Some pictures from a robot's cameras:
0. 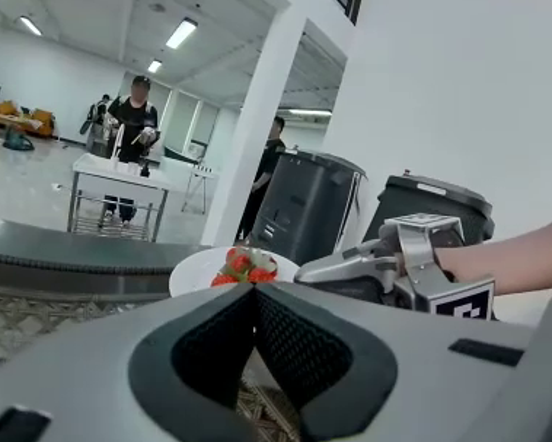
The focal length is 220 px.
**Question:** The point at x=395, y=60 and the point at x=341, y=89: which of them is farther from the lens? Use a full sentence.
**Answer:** Ranking the point at x=395, y=60 and the point at x=341, y=89 by depth, the farther comes out as the point at x=341, y=89.

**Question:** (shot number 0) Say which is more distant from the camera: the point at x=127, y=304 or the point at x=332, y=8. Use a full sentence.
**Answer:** Of the point at x=127, y=304 and the point at x=332, y=8, the one sitting further away is the point at x=332, y=8.

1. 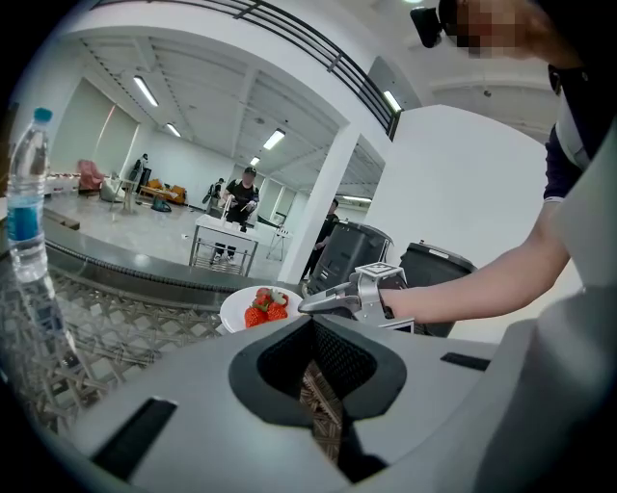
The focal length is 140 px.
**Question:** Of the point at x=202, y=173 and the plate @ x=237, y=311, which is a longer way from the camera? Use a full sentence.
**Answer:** Ranking the point at x=202, y=173 and the plate @ x=237, y=311 by depth, the farther comes out as the point at x=202, y=173.

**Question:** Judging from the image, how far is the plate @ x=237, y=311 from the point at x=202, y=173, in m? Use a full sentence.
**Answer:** The plate @ x=237, y=311 and the point at x=202, y=173 sit about 6.08 m from each other.

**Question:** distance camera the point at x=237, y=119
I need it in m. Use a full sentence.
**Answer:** The distance from the camera to the point at x=237, y=119 is 2.24 m.

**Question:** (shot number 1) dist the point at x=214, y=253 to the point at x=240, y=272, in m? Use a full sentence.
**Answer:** Measured in 3D, the distance from the point at x=214, y=253 to the point at x=240, y=272 is 0.46 m.

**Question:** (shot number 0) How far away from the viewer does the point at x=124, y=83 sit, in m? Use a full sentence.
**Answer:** The camera sees the point at x=124, y=83 at a depth of 3.82 m.

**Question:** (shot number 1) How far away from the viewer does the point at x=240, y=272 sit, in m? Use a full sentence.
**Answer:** From where the picture was taken, the point at x=240, y=272 is about 1.80 m away.

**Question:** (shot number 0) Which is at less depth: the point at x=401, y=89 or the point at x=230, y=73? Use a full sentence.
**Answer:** Measured from the camera, the closer of the point at x=401, y=89 and the point at x=230, y=73 is the point at x=401, y=89.

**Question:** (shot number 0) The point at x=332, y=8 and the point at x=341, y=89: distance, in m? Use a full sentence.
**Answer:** Going straight from the point at x=332, y=8 to the point at x=341, y=89 covers 0.86 m.

